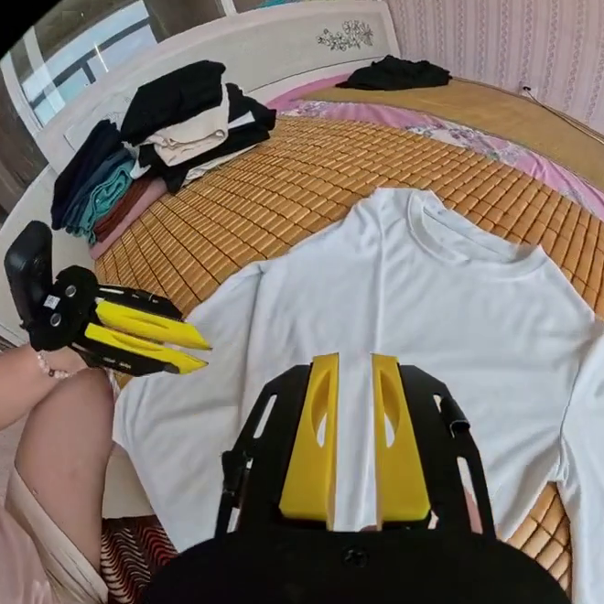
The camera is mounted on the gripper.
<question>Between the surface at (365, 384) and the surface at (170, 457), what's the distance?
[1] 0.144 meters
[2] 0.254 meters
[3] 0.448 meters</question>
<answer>2</answer>
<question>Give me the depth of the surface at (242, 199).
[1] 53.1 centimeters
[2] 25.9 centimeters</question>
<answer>1</answer>
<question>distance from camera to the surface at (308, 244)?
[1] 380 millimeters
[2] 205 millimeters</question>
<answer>1</answer>
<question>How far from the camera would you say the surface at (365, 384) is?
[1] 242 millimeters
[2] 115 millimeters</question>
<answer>1</answer>
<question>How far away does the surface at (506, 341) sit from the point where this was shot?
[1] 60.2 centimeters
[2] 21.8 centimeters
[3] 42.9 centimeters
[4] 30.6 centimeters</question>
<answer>2</answer>
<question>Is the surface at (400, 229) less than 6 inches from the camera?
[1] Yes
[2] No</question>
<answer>2</answer>
